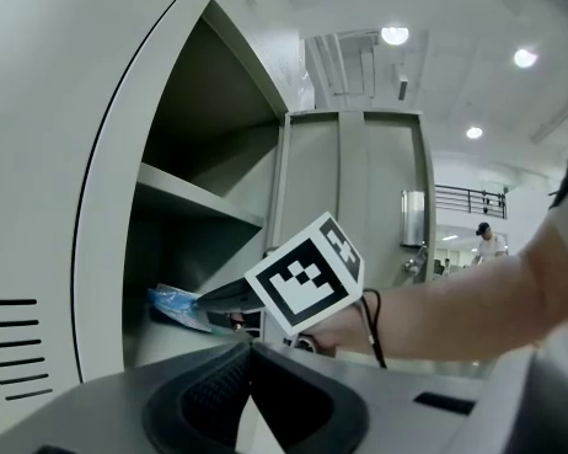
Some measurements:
1. What's the 3D distance the blue bag located at (x=173, y=304) to the spot at pixel (x=385, y=233)? Roughly is fine.
33 cm.
2. What's nearer the camera in this picture, the blue bag located at (x=173, y=304) or the spot at pixel (x=272, y=106)?
The blue bag located at (x=173, y=304).
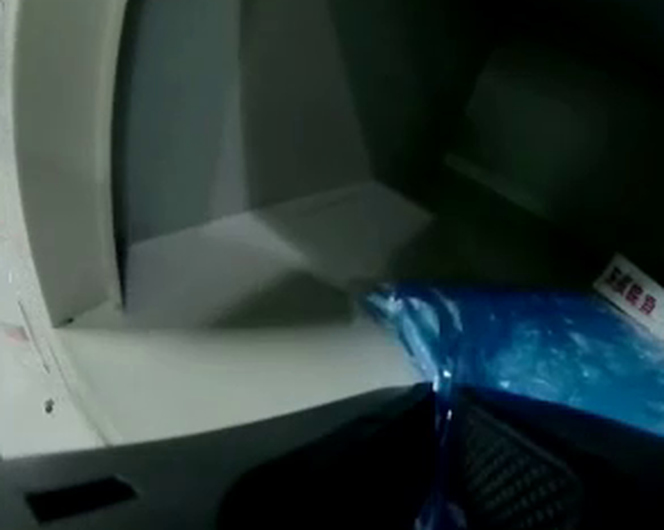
3. What's the 3D distance the spot at pixel (x=325, y=356) to the spot at pixel (x=563, y=121)? Roughly is fine.
36 cm.
4. What's nearer the camera in this picture, the spot at pixel (x=628, y=161) or the spot at pixel (x=152, y=12)?
The spot at pixel (x=152, y=12).
